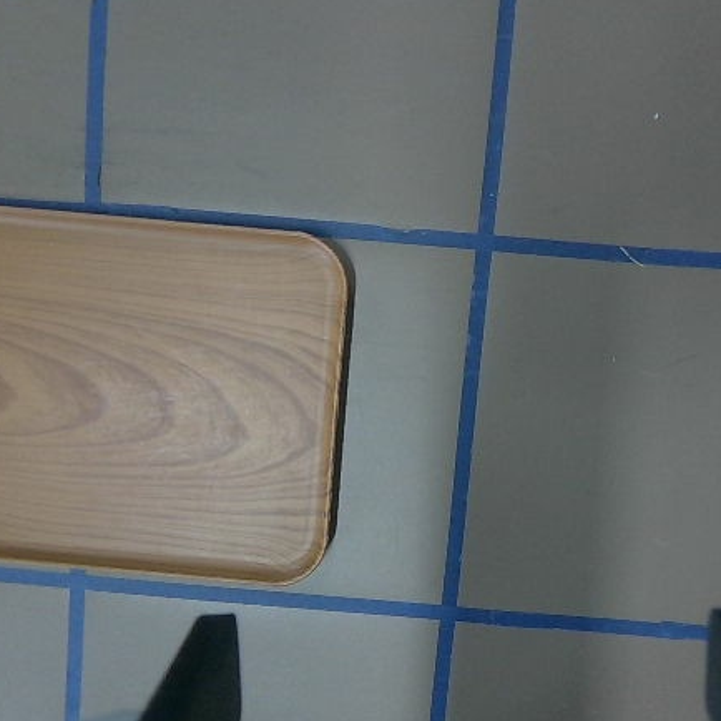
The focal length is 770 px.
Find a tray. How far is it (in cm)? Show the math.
Position in the image: (107, 392)
Opposite edges: (83, 566), (114, 218)
Apparent size = √((114 − 83)² + (566 − 218)²) = 349 px
True size ≈ 22.5 cm
Depth = focal length × true size / apparent size = 770 × 22.5 / 349 = 49.6 cm
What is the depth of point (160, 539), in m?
0.498
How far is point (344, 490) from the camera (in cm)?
49.5
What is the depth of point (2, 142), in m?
0.472
